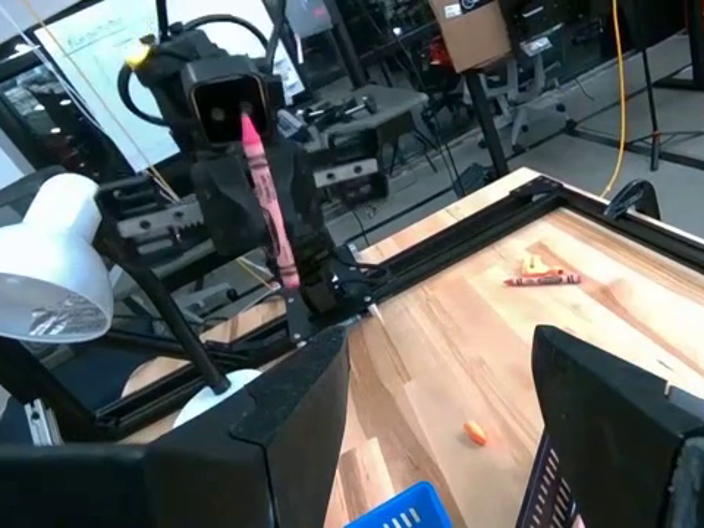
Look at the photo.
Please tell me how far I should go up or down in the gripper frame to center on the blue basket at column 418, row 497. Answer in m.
0.216 down

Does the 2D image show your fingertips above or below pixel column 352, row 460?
above

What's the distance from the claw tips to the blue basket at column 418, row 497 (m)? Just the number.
0.267

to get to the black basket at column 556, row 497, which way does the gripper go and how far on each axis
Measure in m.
0.094 to the right, 0.208 down, 0.151 forward

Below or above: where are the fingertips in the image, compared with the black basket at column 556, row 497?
above

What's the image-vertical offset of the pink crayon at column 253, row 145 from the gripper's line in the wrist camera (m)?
0.028 up

